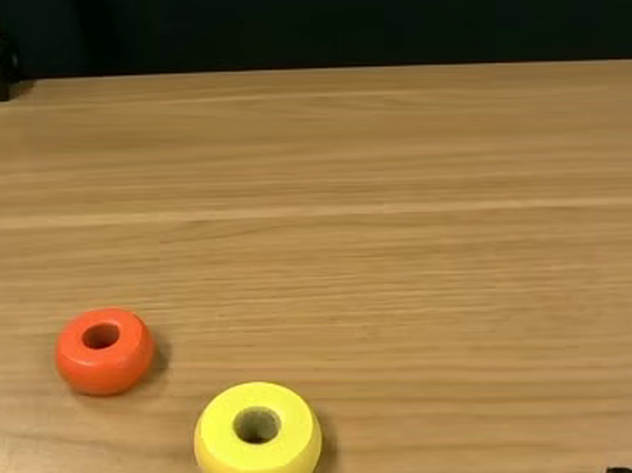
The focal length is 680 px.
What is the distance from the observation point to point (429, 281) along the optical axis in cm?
36.4

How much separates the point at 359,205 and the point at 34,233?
19.8 centimetres

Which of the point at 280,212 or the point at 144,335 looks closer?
the point at 144,335

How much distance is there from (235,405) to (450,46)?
19.63 inches

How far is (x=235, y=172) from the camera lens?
1.494 feet

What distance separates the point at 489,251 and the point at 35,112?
367 millimetres

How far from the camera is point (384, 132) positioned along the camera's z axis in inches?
19.91

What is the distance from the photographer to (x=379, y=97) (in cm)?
55.6

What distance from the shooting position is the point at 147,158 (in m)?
0.471

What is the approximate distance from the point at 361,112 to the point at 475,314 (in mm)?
235

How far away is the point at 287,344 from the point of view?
0.322 metres

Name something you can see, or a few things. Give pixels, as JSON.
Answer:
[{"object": "yellow ring", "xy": [256, 440]}]

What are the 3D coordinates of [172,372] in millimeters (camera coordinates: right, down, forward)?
(-66, 62, 306)

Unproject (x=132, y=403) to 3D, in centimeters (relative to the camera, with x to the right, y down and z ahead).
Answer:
(-8.0, 7.3, 29.0)

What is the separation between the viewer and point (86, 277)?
361 mm

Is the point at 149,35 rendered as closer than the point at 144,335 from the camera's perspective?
No

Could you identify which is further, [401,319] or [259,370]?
[401,319]

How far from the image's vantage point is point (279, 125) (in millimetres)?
514
